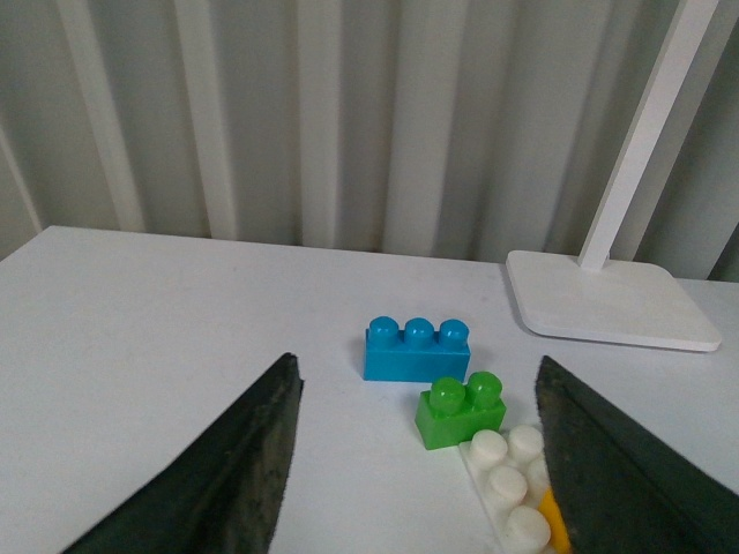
Operator: Could you estimate how far the spot at pixel 472,176 is from the camera?
Robot: 64.8 cm
Operator: Along the optical axis, what's the offset from the spot at pixel 225,453 to the spot at pixel 737,286?
Robot: 59.5 cm
Operator: Tell me the distance from the camera to the spot at pixel 472,25.
Robot: 53.8 cm
Operator: Give the depth of the spot at pixel 486,194 relative to the camera.
Robot: 66.4 cm
